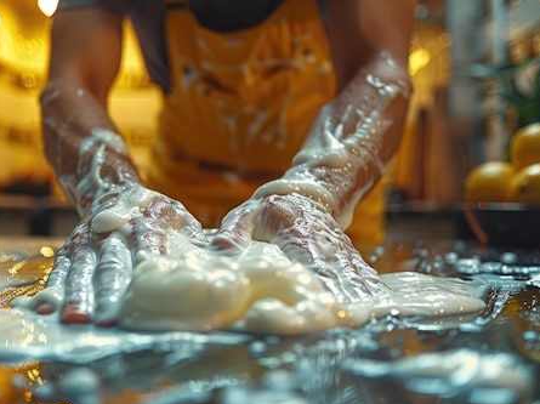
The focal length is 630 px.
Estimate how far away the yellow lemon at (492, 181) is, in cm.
110.5
